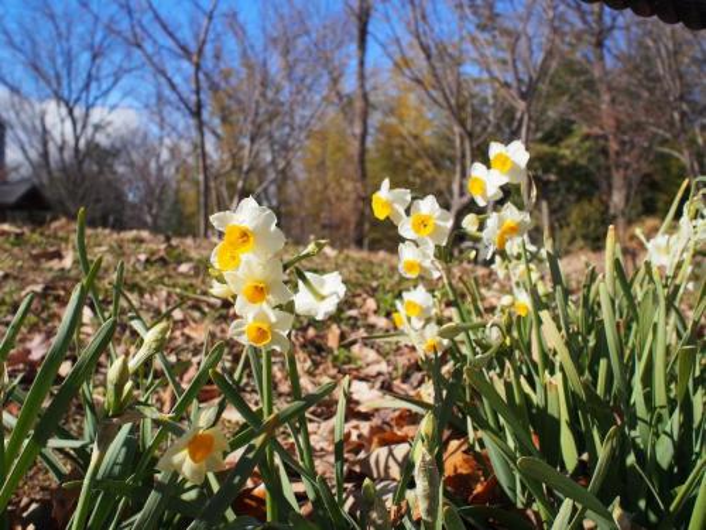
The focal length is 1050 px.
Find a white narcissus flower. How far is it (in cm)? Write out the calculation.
Pixel: (246, 235)
Endpoints: (211, 257), (274, 215)
Size in the image = √((274 - 211)² + (257 - 215)²) = 76 px
Real size ≈ 4.0 cm
Distance from the camera = focal length · real size / size in the image = 1050 · 4.0 / 76 = 55.3 cm
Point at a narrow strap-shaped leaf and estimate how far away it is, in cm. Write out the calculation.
Pixel: (339, 438)
Endpoints: (339, 503), (343, 378)
Size in the image = √((343 - 339)² + (503 - 378)²) = 125 px
Real size ≈ 7.9 cm
Distance from the camera = focal length · real size / size in the image = 1050 · 7.9 / 125 = 66.4 cm
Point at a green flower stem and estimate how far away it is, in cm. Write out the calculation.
Pixel: (264, 417)
Endpoints: (266, 348), (271, 520)
Size in the image = √((271 - 266)² + (520 - 348)²) = 172 px
Real size ≈ 9.7 cm
Distance from the camera = focal length · real size / size in the image = 1050 · 9.7 / 172 = 59.2 cm
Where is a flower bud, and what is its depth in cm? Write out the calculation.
Pixel: (117, 386)
Endpoints: (112, 416), (122, 355)
Size in the image = √((122 - 112)² + (416 - 355)²) = 62 px
Real size ≈ 3.2 cm
Distance from the camera = focal length · real size / size in the image = 1050 · 3.2 / 62 = 54.2 cm
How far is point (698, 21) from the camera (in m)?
0.785
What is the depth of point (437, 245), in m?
0.735
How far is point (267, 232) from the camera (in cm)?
55.0
